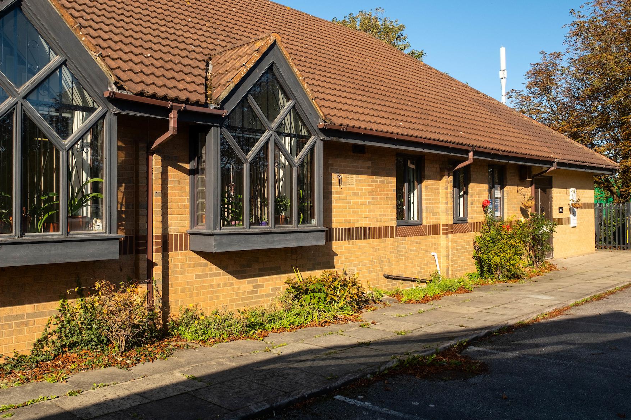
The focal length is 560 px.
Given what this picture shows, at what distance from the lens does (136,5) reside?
953 cm

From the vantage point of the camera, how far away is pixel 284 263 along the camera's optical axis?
9443 millimetres

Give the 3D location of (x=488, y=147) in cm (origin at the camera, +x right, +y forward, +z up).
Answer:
(416, 1388, 153)

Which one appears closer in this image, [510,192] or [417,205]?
[417,205]

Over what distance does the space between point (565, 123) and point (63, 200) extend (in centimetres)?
2645

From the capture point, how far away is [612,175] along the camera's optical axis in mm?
23796

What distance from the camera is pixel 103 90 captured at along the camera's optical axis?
21.4ft

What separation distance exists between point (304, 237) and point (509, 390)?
3.88m

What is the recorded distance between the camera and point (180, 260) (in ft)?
25.7

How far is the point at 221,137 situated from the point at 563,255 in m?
15.2

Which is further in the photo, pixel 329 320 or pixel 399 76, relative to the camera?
pixel 399 76

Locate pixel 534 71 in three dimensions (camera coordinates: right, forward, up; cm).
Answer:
(1178, 3112, 751)

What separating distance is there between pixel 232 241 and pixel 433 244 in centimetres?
660

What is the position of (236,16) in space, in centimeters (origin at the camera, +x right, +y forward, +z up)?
(-170, 1184, 416)

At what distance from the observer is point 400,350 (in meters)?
7.41

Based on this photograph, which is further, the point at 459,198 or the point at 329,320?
the point at 459,198

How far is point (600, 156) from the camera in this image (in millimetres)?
21512

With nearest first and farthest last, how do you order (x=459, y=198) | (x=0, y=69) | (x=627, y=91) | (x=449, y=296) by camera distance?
(x=0, y=69)
(x=449, y=296)
(x=459, y=198)
(x=627, y=91)

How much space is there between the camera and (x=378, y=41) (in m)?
17.9

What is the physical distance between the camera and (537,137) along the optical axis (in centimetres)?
1810

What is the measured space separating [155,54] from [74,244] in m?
3.42

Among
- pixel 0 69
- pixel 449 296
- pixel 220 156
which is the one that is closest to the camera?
pixel 0 69

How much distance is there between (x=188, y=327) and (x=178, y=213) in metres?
1.61
